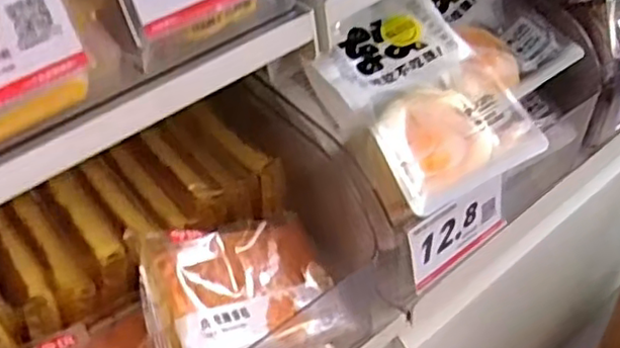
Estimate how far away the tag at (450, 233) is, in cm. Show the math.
Edge pixels: (500, 176), (416, 290)
Physical span ≈ 10.5 cm
Span in the image = √((500 - 416)² + (290 - 176)²) = 142 px
Focal length ≈ 680 px
Depth = focal length · physical span / span in the image = 680 · 10.5 / 142 = 50.3 cm
